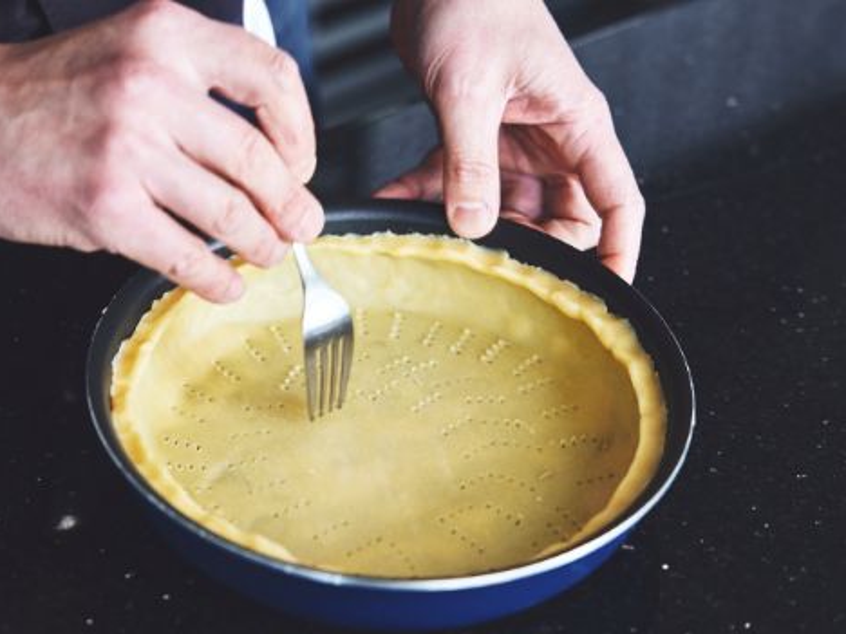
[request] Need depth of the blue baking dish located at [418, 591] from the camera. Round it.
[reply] Roughly 79 cm.
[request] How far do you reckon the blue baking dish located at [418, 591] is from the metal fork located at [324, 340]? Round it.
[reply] Roughly 18 cm.
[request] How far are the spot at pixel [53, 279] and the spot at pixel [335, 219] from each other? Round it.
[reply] Roughly 16 cm.
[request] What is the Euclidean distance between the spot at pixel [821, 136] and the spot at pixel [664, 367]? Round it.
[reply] Roughly 36 cm.
